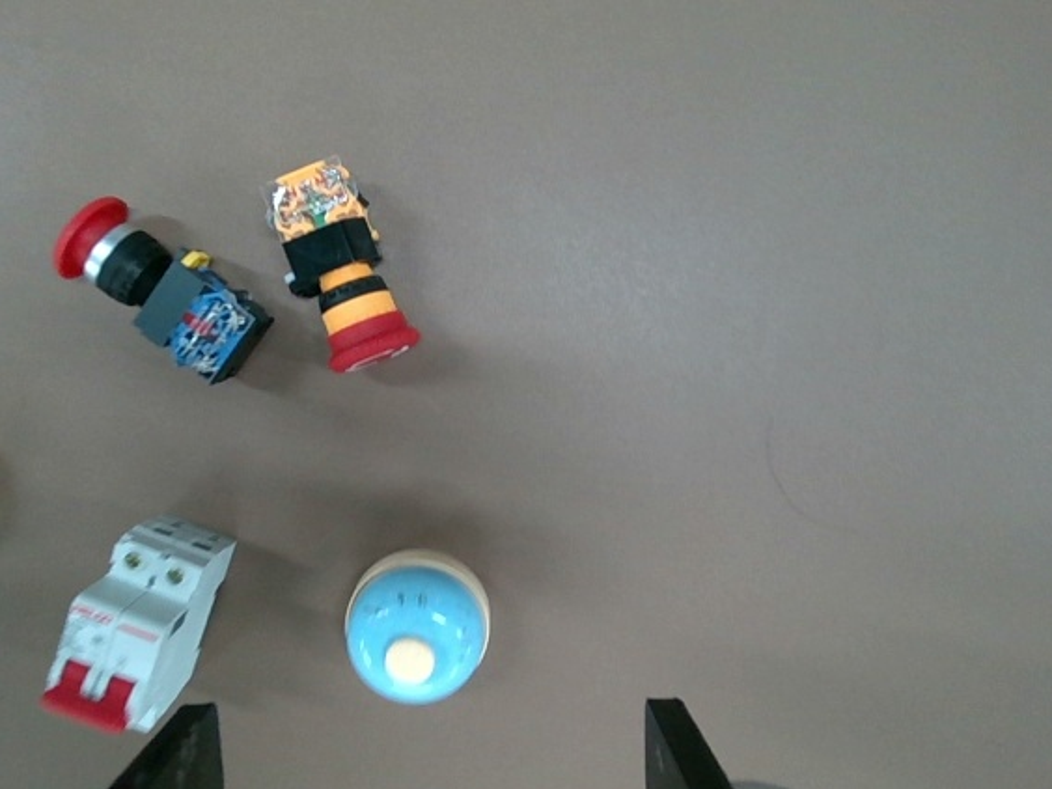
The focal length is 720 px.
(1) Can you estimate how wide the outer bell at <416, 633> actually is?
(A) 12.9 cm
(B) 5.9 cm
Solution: B
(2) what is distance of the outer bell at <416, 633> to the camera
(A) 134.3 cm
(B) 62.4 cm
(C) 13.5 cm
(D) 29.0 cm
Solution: D
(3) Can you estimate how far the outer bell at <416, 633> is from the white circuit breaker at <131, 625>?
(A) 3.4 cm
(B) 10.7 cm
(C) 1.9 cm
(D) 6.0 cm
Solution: B
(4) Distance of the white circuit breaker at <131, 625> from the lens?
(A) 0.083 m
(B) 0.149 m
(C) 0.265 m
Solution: C
